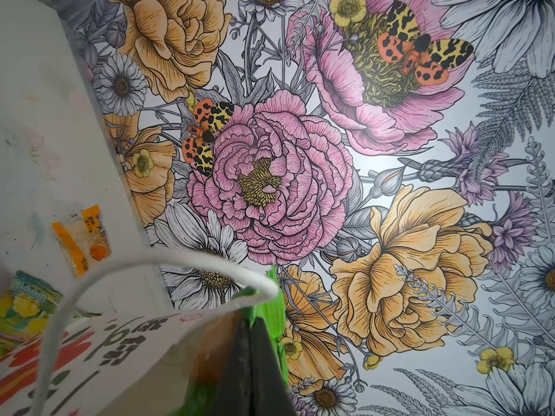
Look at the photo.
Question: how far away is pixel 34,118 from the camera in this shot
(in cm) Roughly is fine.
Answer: About 34cm from the camera.

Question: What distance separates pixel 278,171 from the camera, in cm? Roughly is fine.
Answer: About 50cm from the camera.

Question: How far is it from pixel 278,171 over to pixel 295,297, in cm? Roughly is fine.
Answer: Close to 27cm.

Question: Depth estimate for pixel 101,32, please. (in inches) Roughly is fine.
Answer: Depth: 19in.

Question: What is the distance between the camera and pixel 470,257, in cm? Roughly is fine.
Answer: Looks like 50cm.

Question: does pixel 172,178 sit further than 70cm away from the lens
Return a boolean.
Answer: False

